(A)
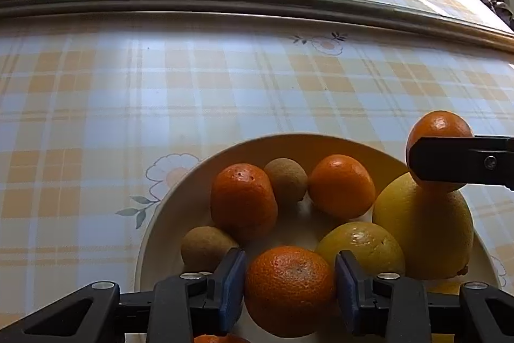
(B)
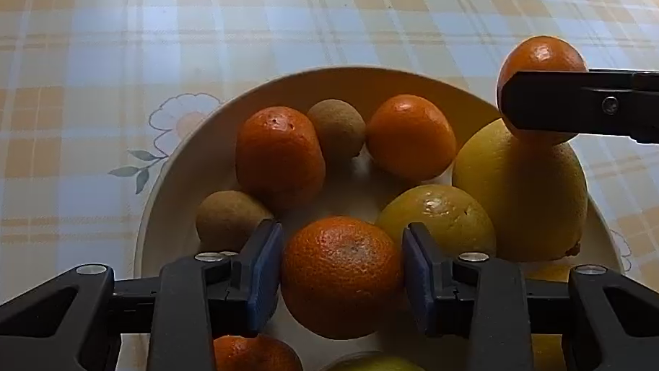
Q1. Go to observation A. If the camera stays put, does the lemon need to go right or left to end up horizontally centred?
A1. left

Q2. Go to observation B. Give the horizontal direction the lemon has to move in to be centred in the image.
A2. left

